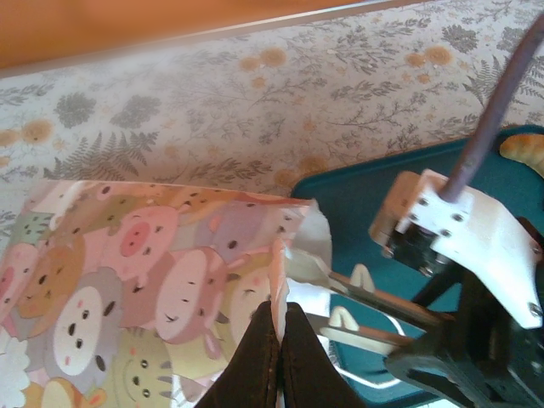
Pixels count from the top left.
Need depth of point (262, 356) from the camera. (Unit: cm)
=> 6.3cm
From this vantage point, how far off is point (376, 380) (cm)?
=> 33.8cm
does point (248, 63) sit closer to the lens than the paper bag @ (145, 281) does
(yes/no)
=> no
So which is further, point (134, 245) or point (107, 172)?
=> point (107, 172)
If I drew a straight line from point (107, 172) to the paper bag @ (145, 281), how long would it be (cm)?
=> 25.9cm
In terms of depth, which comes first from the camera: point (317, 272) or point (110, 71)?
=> point (317, 272)
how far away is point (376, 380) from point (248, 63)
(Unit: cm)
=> 45.5cm
